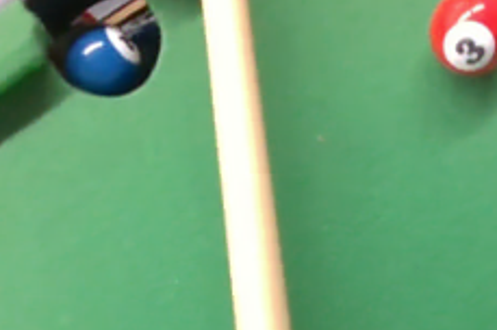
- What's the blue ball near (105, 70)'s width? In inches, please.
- 0.8 inches
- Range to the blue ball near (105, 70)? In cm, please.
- 30.6 centimetres
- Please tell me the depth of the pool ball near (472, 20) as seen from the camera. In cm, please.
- 28.4 centimetres
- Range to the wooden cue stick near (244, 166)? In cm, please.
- 28.0 centimetres
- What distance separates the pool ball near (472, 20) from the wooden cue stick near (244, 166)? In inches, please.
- 3.1 inches
